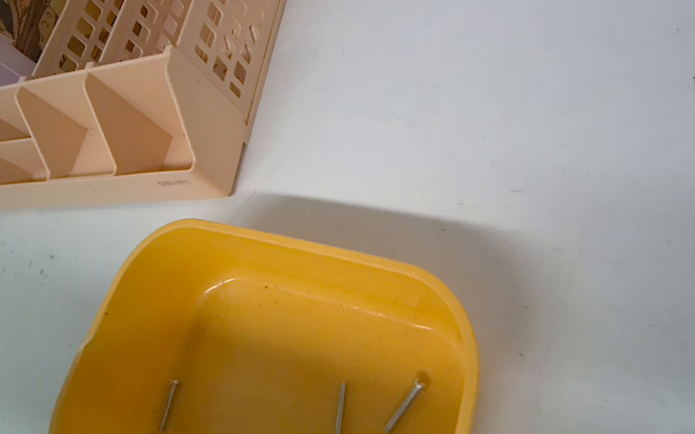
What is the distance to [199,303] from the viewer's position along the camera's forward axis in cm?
36.4

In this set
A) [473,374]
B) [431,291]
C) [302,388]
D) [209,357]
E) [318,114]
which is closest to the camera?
[473,374]

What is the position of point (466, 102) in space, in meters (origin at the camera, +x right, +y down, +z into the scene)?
(0.088, -0.078, 0.340)

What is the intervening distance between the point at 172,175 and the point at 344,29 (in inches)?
7.39

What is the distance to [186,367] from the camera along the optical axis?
34.6cm

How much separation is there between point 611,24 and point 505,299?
19.7cm

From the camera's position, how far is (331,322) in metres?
0.312

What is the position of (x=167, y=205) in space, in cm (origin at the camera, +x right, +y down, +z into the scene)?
(-15.4, -0.8, 42.6)

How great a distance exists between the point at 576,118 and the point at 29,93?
43.1cm

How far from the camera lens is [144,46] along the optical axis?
0.438m

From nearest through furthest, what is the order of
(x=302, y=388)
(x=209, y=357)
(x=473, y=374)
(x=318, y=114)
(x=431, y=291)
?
1. (x=473, y=374)
2. (x=431, y=291)
3. (x=302, y=388)
4. (x=209, y=357)
5. (x=318, y=114)

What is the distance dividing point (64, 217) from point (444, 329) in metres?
0.390

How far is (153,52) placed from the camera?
0.441 meters

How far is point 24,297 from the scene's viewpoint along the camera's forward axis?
1.495ft

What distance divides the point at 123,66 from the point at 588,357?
0.360 meters

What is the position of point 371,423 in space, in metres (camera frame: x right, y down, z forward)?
(0.015, 0.114, 0.275)

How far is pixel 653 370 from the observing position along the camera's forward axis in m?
0.228

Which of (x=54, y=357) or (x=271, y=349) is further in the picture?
(x=54, y=357)

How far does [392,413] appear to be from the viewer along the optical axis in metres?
0.272

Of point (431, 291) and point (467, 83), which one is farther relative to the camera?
point (467, 83)

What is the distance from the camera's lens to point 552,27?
334mm

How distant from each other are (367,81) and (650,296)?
252 millimetres

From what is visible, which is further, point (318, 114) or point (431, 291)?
point (318, 114)
